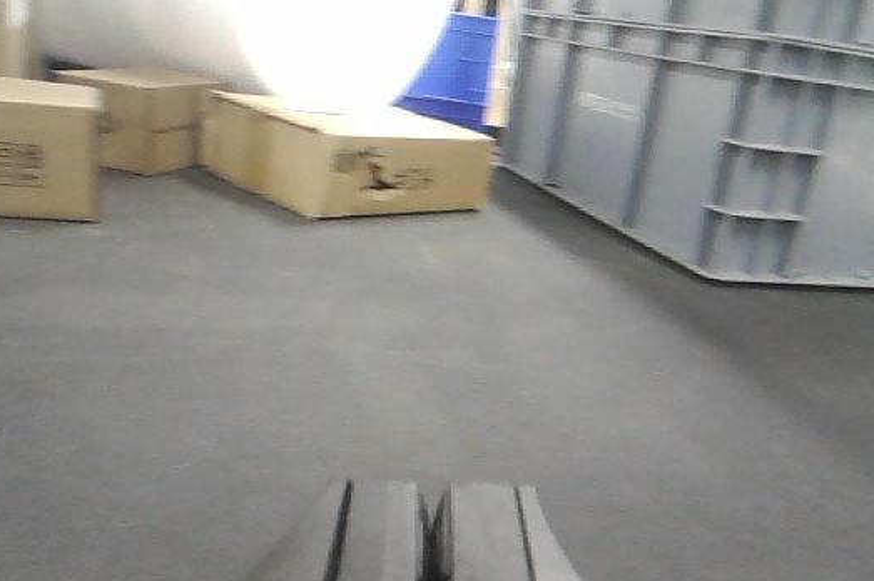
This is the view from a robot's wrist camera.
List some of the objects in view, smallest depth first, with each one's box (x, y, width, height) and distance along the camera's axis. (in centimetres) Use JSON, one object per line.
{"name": "brown cardboard box", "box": [201, 92, 292, 127], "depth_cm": 86.2}
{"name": "brown cardboard box", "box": [57, 68, 169, 107], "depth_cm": 88.6}
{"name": "blue plastic crate", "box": [398, 13, 100, 117], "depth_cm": 144.5}

